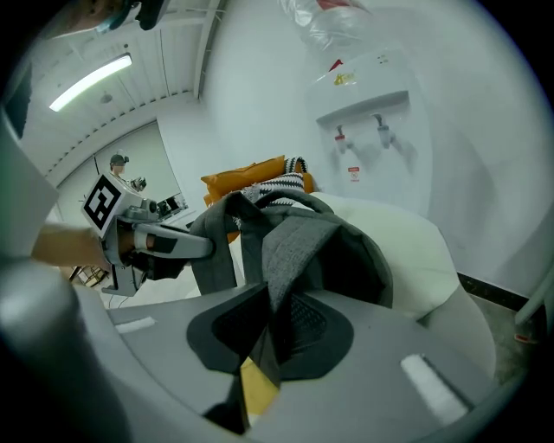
The distance from the camera to the spot at (192,141) is 7 feet.
The spot at (248,123) lies at roughly 4 feet from the camera.
The depth of the spot at (157,192) is 7 feet.
The spot at (179,191) and the spot at (211,254) differ in depth, and the closer of them is the spot at (211,254).
In the comparison between the spot at (312,171) and the spot at (212,106), the closer to the camera is the spot at (312,171).
In the real scene, the spot at (248,123) and the spot at (192,141) are separated by 6 feet, point to point.
